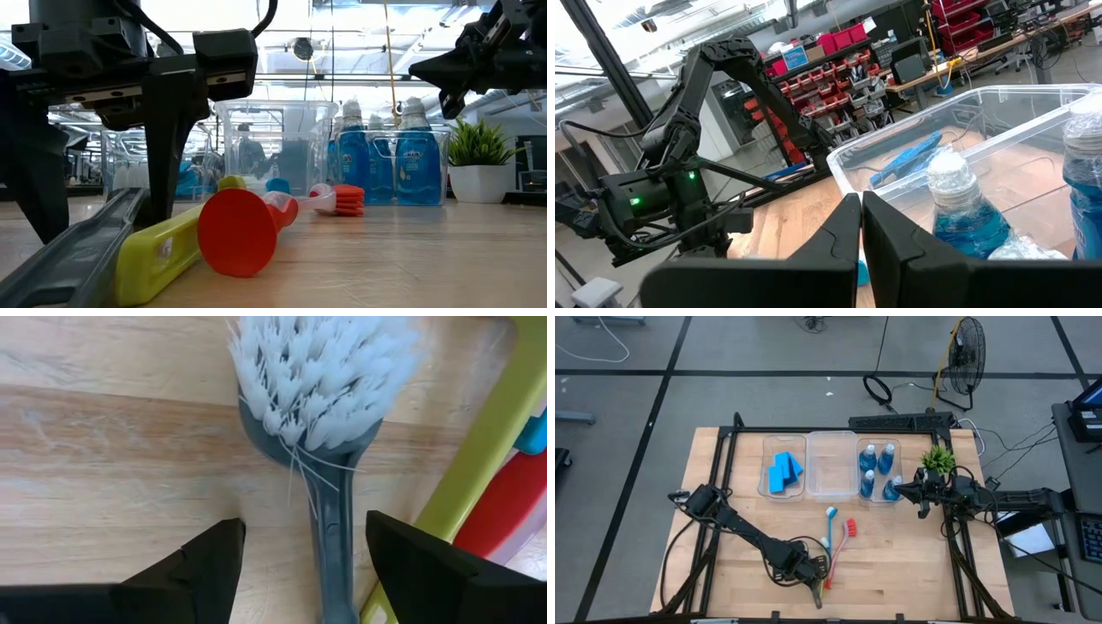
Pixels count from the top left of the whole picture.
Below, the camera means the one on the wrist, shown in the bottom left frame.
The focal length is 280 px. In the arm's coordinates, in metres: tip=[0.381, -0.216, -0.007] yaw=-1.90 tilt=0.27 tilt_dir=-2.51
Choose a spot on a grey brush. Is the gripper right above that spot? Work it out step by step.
Grey brush: pixel (331, 459)
Going straight down, the gripper lands at: (301, 521)
Offset right in the picture ≈ 0.008 m
Offset up in the picture ≈ 0.029 m
Picture right, in the arm's axes = (cos(yaw), sin(yaw)) = (cos(-1.90), sin(-1.90)) = (-0.323, -0.946)
Picture up, in the arm's axes = (-sin(yaw), cos(yaw)) = (0.946, -0.323)
Move = offset right * picture right + offset up * picture up = 0.008 * (-0.323, -0.946) + 0.029 * (0.946, -0.323) = (0.025, -0.017) m
Target = tip + move = (0.381, -0.216) + (0.025, -0.017) = (0.406, -0.233) m
Length of the move = sqrt(0.025^2 + (-0.017)^2) = 0.030 m
Lined up (within 0.02 m)? 0.030 >= 0.02, so no
